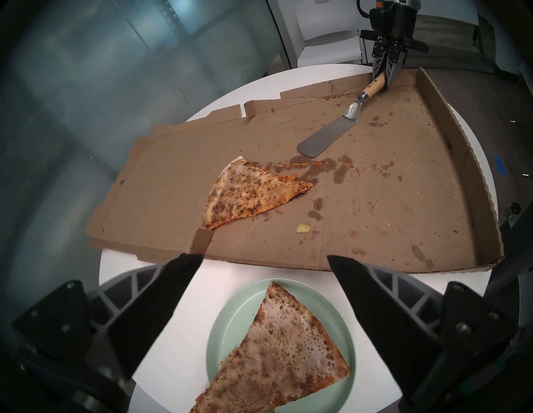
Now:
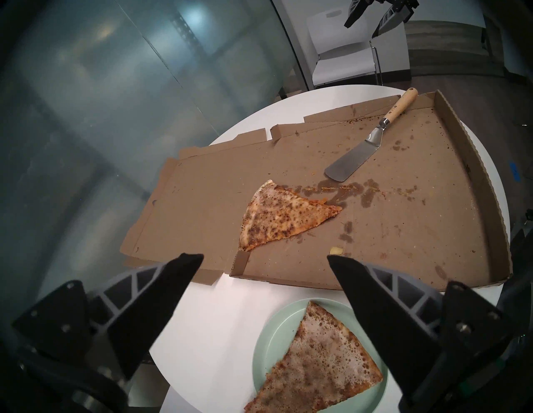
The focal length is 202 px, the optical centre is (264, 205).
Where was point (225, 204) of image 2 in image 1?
[192, 182]
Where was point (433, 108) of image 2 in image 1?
[415, 87]
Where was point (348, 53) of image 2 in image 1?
[335, 41]
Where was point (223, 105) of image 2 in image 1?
[202, 84]
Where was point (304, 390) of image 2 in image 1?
[260, 382]
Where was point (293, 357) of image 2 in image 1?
[250, 344]
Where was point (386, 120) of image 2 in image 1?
[364, 94]
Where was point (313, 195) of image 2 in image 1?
[284, 171]
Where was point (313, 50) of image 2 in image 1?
[300, 36]
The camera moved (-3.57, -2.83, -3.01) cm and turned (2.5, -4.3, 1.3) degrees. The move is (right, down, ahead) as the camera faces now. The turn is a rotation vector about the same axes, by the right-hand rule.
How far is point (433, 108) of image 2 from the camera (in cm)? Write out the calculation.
Match in image 1: (415, 87)
Lens distortion: too large to triangulate
Estimated depth ≈ 39.8 cm
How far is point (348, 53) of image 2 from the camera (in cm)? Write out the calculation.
Match in image 1: (335, 41)
Lens distortion: too large to triangulate
Estimated depth ≈ 147.5 cm
